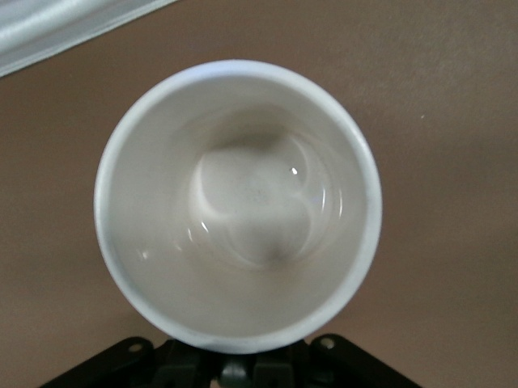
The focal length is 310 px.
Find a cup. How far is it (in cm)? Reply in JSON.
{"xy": [238, 196], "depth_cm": 17.0}
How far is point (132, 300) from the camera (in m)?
0.109
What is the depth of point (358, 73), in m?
0.172
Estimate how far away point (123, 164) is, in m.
0.118
